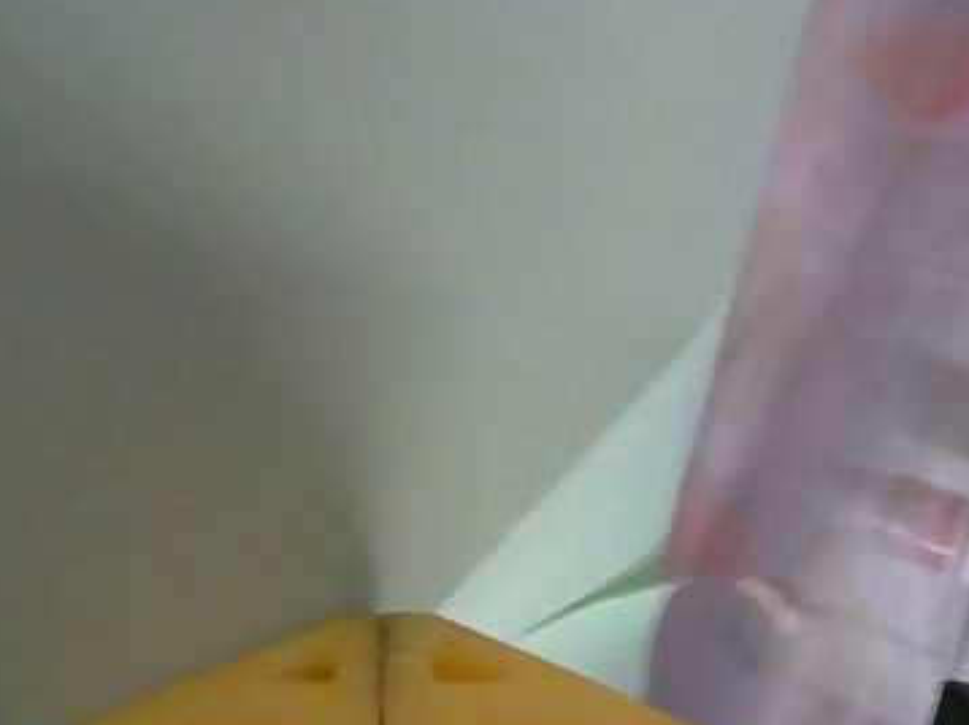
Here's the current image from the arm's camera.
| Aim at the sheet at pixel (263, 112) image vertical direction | Up |
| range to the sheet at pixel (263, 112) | 7 centimetres |
